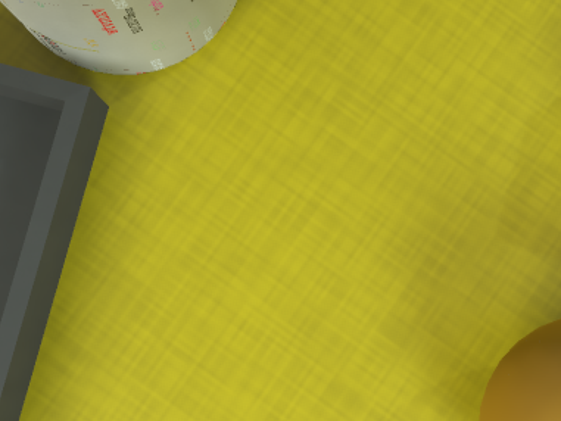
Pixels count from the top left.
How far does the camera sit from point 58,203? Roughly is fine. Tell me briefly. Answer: 256 millimetres, roughly.
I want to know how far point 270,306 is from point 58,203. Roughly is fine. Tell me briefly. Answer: Straight line: 69 millimetres.
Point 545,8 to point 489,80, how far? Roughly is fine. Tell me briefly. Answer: Approximately 30 millimetres.
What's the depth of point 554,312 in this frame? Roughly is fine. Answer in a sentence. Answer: The depth is 269 millimetres.
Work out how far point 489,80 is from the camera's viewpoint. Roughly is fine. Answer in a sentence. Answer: It's 279 millimetres away.
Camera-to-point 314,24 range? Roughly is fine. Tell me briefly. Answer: 283 millimetres.
